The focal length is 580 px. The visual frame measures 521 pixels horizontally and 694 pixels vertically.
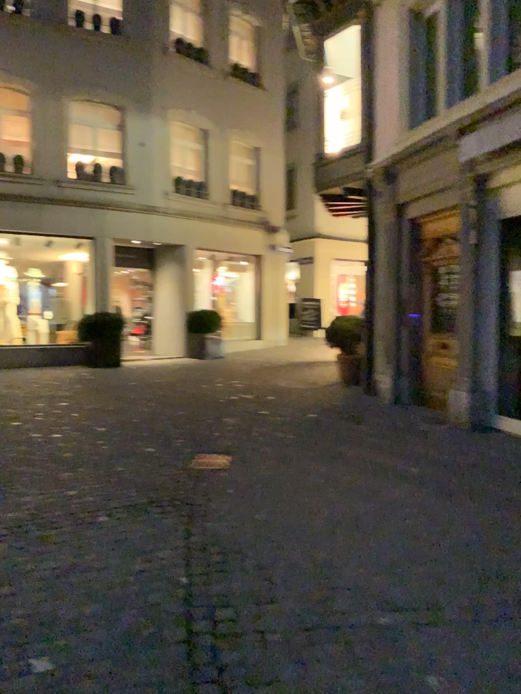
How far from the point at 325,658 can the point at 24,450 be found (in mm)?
3631

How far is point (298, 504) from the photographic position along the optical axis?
3840 mm

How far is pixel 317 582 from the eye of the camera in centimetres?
276

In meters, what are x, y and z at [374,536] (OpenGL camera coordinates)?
(0.66, -1.13, -3.30)

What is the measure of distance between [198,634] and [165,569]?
60 centimetres

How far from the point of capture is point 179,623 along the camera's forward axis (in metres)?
2.41

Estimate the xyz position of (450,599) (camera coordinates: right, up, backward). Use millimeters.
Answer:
(852, -1159, -2568)

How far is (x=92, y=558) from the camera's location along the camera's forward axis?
9.82 ft

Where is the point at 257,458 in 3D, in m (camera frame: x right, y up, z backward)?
(-0.01, -1.03, -4.98)

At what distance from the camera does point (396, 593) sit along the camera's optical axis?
8.63 ft

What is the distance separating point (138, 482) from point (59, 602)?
173 centimetres

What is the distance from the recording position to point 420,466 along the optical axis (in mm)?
4586

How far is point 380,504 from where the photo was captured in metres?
3.81

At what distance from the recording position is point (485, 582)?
2.71 metres

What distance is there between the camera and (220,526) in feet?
11.4
